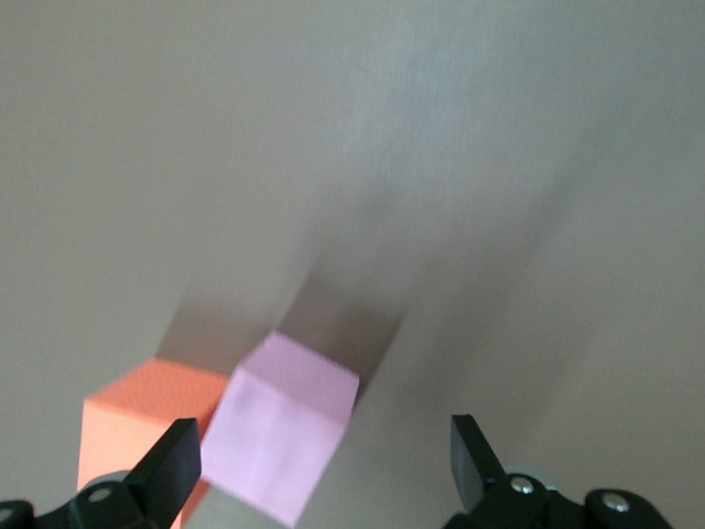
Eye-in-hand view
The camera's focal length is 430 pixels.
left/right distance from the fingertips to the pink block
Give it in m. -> Left 0.024 m
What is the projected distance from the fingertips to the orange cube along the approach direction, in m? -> 0.053 m
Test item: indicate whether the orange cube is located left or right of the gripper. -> Left
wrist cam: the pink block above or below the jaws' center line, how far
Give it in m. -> Down 0.018 m
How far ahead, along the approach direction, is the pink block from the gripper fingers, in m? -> 0.036 m
